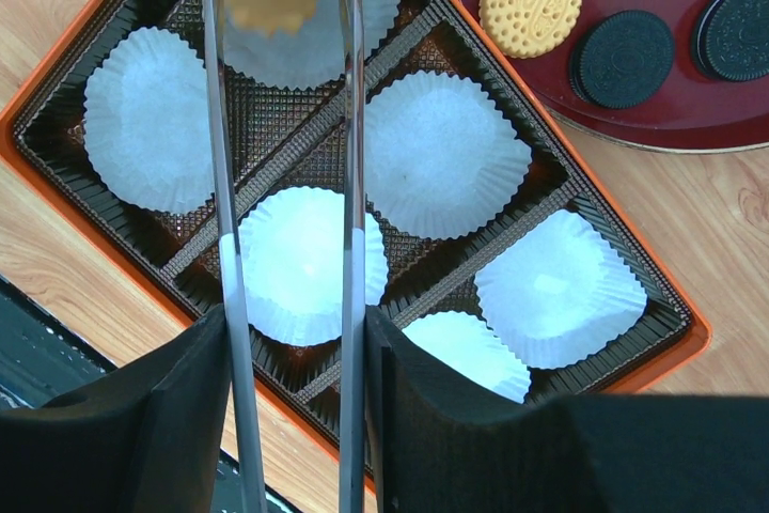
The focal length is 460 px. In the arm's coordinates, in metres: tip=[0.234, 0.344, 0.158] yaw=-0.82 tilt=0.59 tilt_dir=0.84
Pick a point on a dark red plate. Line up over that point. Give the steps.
Dark red plate: pixel (705, 114)
Going straight down, the gripper lands at: (318, 230)
Offset right in the image ≈ 0.203 m
Offset up in the image ≈ 0.065 m
Image right, in the arm's axes = (cos(yaw), sin(yaw)) = (cos(-0.82), sin(-0.82)) = (0.682, -0.731)
Image up, in the arm's axes = (-sin(yaw), cos(yaw)) = (0.731, 0.682)
Move = offset right * image right + offset up * image up = 0.203 * (0.682, -0.731) + 0.065 * (0.731, 0.682) = (0.186, -0.104) m
Goal = tip + move = (0.234, 0.344) + (0.186, -0.104) = (0.420, 0.240) m
Distance to move = sqrt(0.186^2 + (-0.104)^2) = 0.213 m
Lined up to begin with (within 0.02 m)? 0.213 >= 0.02, so no
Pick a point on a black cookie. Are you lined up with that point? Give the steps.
Black cookie: pixel (624, 56)
Going straight down, the gripper lands at: (318, 230)
Offset right in the image ≈ 0.150 m
Offset up in the image ≈ 0.092 m
Image right, in the arm's axes = (cos(yaw), sin(yaw)) = (cos(-0.82), sin(-0.82)) = (0.682, -0.731)
Image up, in the arm's axes = (-sin(yaw), cos(yaw)) = (0.731, 0.682)
Move = offset right * image right + offset up * image up = 0.150 * (0.682, -0.731) + 0.092 * (0.731, 0.682) = (0.170, -0.047) m
Goal = tip + move = (0.234, 0.344) + (0.170, -0.047) = (0.404, 0.297) m
Distance to move = sqrt(0.170^2 + (-0.047)^2) = 0.176 m
Lined up (within 0.02 m)? 0.176 >= 0.02, so no
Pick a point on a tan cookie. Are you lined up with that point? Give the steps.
Tan cookie: pixel (526, 26)
Going straight down, the gripper lands at: (318, 230)
Offset right in the image ≈ 0.102 m
Offset up in the image ≈ 0.106 m
Image right, in the arm's axes = (cos(yaw), sin(yaw)) = (cos(-0.82), sin(-0.82)) = (0.682, -0.731)
Image up, in the arm's axes = (-sin(yaw), cos(yaw)) = (0.731, 0.682)
Move = offset right * image right + offset up * image up = 0.102 * (0.682, -0.731) + 0.106 * (0.731, 0.682) = (0.147, -0.002) m
Goal = tip + move = (0.234, 0.344) + (0.147, -0.002) = (0.381, 0.342) m
Distance to move = sqrt(0.147^2 + (-0.002)^2) = 0.147 m
Lined up (within 0.02 m)? 0.147 >= 0.02, so no
